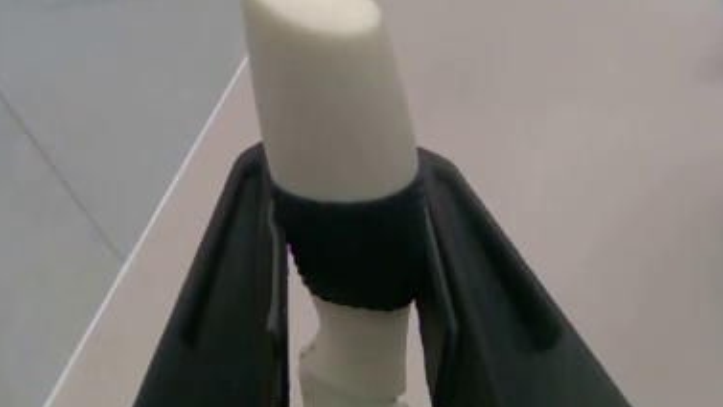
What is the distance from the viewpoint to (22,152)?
495 mm

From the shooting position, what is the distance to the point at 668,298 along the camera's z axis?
0.51m

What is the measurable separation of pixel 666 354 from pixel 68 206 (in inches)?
19.84

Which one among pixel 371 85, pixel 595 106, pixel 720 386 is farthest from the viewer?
pixel 595 106

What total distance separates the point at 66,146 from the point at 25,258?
0.353 feet

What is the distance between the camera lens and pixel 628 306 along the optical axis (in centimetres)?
50.8

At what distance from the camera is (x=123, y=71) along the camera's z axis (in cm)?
62.2

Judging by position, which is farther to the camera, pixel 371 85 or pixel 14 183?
pixel 14 183

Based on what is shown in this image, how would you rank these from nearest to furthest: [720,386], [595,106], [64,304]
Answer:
[720,386], [64,304], [595,106]

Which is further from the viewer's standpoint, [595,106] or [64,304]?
[595,106]

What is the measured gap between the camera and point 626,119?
664mm

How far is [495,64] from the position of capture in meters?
0.78

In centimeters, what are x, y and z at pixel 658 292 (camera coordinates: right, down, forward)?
(22.9, 6.9, 51.2)

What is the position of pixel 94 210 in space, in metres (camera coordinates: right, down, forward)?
(-0.259, 0.006, 0.583)

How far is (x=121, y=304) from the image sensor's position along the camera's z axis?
59.9 cm

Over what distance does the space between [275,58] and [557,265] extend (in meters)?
0.51

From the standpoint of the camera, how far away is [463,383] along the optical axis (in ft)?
0.26

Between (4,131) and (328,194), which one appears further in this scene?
(4,131)

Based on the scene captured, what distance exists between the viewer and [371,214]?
86 millimetres

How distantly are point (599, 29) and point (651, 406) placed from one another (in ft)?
1.62

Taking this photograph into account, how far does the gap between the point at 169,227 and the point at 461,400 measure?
632 mm

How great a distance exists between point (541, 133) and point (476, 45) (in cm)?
19.9

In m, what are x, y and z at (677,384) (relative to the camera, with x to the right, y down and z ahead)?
(0.217, 0.125, 0.457)
